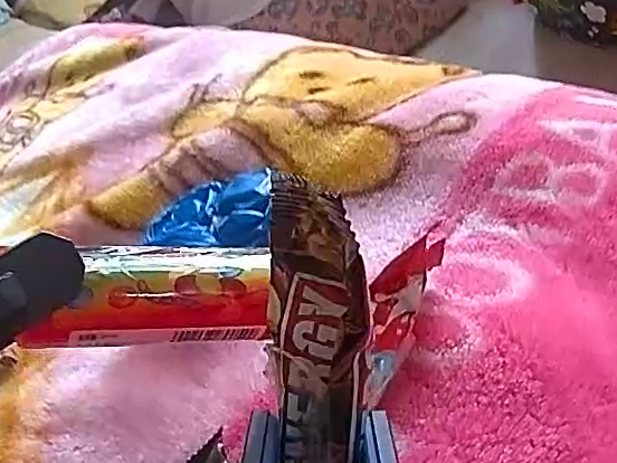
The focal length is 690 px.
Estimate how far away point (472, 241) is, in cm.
27.7
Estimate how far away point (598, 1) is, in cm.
104.6
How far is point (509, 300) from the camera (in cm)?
24.6
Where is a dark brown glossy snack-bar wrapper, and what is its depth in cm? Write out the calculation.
Position in the image: (319, 358)
Edges: (277, 379), (364, 379)
Size in the image = 364 - 277 = 87 px
Actual size: about 1.4 cm
Distance from the camera = focal length * actual size / size in the image = 690 * 1.4 / 87 = 11.1 cm
